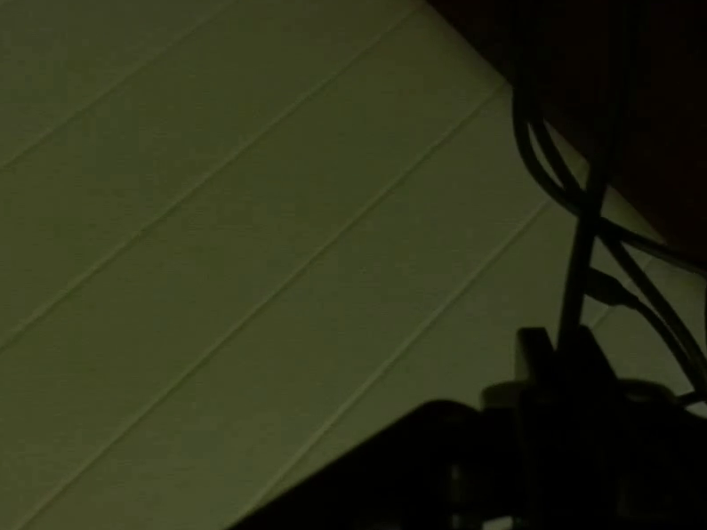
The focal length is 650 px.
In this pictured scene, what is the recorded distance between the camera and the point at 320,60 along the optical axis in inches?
17.52

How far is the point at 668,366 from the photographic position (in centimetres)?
41.8

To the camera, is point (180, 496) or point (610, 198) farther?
point (610, 198)

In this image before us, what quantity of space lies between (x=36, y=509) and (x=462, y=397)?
24.1 centimetres

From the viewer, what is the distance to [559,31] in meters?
0.368

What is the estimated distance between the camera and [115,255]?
40.5cm

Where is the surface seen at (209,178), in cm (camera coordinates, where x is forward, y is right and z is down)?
(42.0, -8.7, -5.3)

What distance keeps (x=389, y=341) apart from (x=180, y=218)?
0.147m

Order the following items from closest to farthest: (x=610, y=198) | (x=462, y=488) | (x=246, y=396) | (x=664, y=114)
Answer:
(x=462, y=488), (x=664, y=114), (x=246, y=396), (x=610, y=198)

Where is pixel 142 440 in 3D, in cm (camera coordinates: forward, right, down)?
(37.9, -11.6, 9.8)

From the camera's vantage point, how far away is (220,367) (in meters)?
0.392

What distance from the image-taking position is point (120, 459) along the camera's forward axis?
376mm

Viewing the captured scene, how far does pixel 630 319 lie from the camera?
0.426 meters

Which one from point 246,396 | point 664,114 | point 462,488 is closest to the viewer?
point 462,488

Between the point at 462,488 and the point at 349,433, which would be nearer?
the point at 462,488

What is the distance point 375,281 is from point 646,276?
0.189m

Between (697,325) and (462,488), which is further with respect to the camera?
(697,325)

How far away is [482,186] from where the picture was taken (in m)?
0.432

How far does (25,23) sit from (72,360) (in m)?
0.213

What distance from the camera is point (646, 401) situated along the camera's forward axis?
12.0 centimetres

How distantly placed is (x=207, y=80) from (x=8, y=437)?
0.779 feet

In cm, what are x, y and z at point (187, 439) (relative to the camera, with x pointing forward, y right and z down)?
(38.1, -9.2, 9.9)

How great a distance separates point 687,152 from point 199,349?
30.4cm
